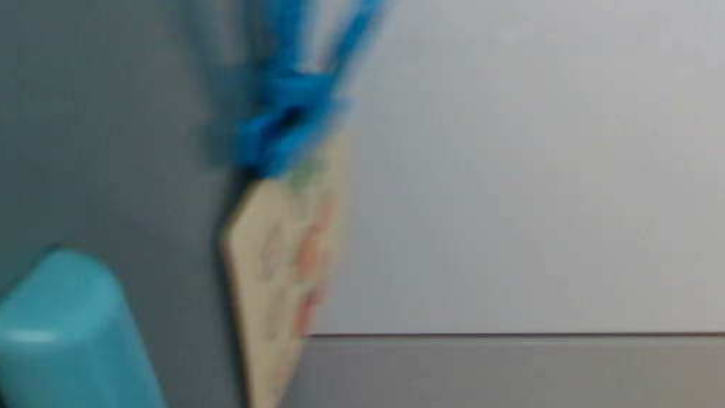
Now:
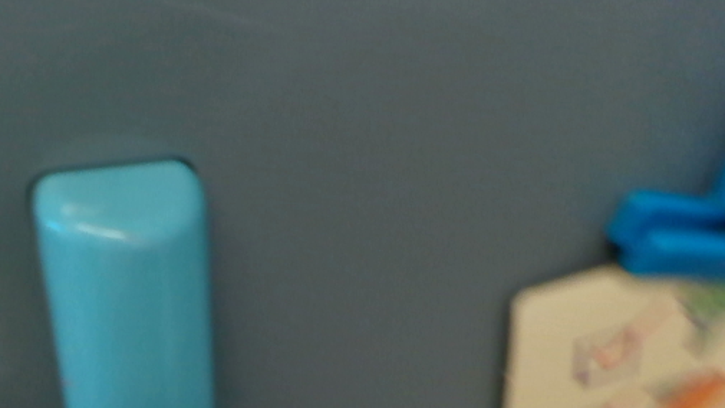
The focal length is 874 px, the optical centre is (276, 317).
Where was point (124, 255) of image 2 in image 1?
moved
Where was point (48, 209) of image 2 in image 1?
moved
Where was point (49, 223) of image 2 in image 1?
moved
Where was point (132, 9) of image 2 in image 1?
out of view
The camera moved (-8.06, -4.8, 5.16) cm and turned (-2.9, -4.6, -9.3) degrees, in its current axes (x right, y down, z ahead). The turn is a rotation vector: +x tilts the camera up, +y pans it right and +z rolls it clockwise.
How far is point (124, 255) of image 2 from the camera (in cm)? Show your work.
Same point in image 1: it moved, so can't triangulate
Depth ~ 11.0 cm
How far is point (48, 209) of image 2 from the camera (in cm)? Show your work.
Same point in image 1: it moved, so can't triangulate
Depth ~ 11.2 cm
